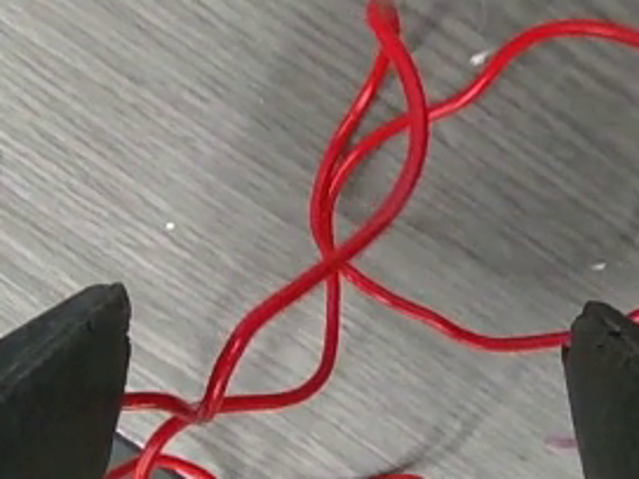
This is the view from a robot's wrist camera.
Q: Compare the point at (x=12, y=437) with the point at (x=463, y=466): which one is closer to the camera? Tell me briefly.
A: The point at (x=12, y=437) is the nearer one.
Q: Compare the point at (x=468, y=426) with the point at (x=348, y=29): which one is closer to the camera? Tell me briefly.
A: The point at (x=348, y=29) is the nearer one.
Q: Compare the point at (x=214, y=15) with the point at (x=311, y=449): which one is closer to the camera? Tell me briefly.
A: The point at (x=214, y=15) is the nearer one.
Q: Depth of the point at (x=621, y=294) from the viewer? Tell me briefly.
A: Roughly 0.186 m from the viewpoint.
Q: Q: distance between the point at (x=214, y=15) and the point at (x=348, y=29)? Tell me briefly.
A: I'd say 0.028 m.
Q: What is the distance between the point at (x=468, y=426) and the point at (x=311, y=449), measured point to point? Tell me briefly.
A: That's roughly 0.039 m.
